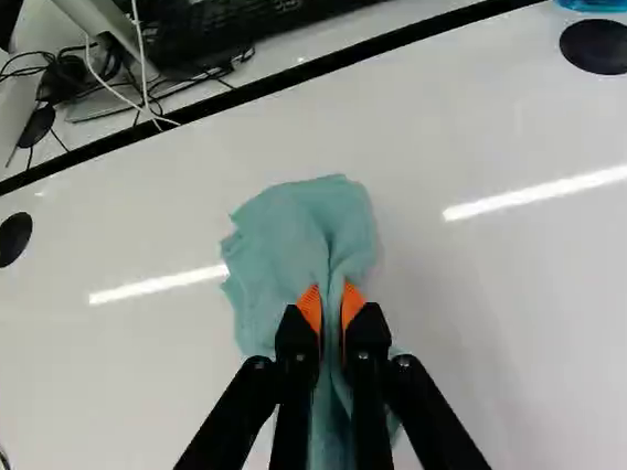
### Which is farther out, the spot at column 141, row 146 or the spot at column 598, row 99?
The spot at column 141, row 146.

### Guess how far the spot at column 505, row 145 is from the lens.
26.8 centimetres.

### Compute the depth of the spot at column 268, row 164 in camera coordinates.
33.8 centimetres.

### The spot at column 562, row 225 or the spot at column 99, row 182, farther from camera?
The spot at column 99, row 182.

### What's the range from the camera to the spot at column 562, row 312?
20.1 centimetres.

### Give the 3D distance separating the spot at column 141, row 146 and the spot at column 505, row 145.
47.7 centimetres.

